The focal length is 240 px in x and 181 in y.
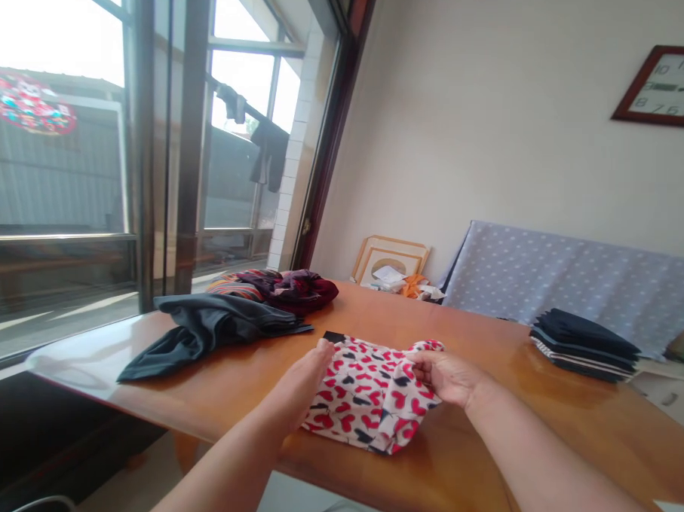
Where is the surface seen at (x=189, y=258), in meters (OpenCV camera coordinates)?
(-0.509, 0.014, 0.872)

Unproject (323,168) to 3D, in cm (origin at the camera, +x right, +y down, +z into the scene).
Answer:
(-9.9, -68.3, 149.6)

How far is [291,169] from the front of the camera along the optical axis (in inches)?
61.37

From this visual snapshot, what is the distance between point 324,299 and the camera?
0.759 meters

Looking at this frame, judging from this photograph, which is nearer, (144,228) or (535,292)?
(144,228)

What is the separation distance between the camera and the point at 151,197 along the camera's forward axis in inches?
31.31

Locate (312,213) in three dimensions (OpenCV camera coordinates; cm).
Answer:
(-17.9, -35.5, 158.3)

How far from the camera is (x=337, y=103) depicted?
1.367 metres

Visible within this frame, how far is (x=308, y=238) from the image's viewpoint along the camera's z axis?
165.8 centimetres

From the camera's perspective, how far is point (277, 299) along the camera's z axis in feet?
2.161

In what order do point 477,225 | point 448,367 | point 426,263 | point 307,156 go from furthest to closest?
point 426,263 → point 307,156 → point 477,225 → point 448,367

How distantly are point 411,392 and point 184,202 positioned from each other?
0.869m

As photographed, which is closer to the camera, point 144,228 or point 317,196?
point 144,228

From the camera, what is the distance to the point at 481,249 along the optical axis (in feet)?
4.454

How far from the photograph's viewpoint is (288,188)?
1.612 metres

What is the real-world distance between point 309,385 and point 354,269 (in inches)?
61.10

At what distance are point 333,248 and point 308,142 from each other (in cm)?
86.9

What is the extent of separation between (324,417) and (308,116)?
1.690 metres

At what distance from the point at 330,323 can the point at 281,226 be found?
1.241m

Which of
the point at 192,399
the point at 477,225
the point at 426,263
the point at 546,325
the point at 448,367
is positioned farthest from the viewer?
the point at 426,263

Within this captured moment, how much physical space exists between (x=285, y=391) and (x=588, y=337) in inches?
30.50

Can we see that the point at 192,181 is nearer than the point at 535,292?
Yes

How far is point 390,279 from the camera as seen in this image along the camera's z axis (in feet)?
5.221
